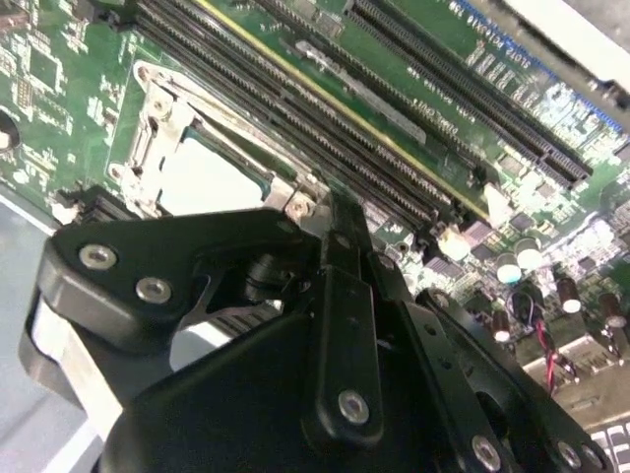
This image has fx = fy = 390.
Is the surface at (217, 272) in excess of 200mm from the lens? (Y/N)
N
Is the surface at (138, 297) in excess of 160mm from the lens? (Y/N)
N
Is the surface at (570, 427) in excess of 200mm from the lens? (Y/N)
N
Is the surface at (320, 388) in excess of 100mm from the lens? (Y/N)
N
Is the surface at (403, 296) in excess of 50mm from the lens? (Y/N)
Y
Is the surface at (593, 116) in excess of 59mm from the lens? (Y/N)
Y
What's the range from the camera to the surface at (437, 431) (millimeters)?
The depth is 69mm.
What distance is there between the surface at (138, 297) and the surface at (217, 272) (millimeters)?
About 28mm apart.
